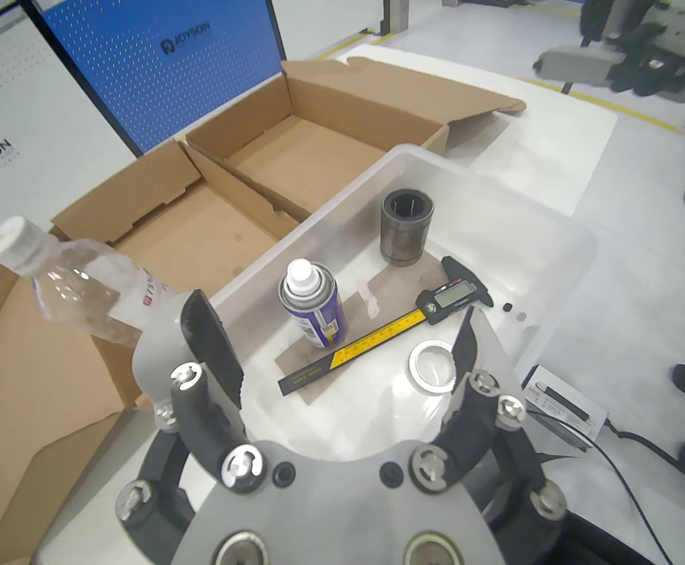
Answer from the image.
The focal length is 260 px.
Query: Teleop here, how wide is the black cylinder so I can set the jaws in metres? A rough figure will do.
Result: 0.05
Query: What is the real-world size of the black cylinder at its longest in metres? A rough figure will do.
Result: 0.08
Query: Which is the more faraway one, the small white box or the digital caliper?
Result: small white box
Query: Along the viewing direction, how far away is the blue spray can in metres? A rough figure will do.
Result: 0.18
